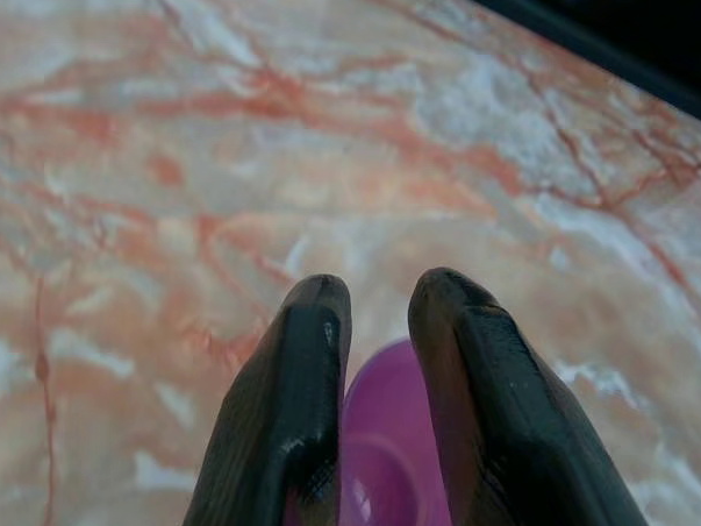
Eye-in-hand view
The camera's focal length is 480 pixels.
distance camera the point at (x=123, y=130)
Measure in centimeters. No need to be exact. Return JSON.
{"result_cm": 28}
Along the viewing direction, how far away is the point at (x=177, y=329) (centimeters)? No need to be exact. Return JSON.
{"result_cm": 22}
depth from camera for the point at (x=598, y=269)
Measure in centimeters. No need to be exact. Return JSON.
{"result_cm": 36}
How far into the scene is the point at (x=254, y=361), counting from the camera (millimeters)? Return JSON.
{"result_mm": 71}
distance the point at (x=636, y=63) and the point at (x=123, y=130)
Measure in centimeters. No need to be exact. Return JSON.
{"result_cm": 109}
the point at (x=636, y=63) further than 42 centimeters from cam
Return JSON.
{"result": true}
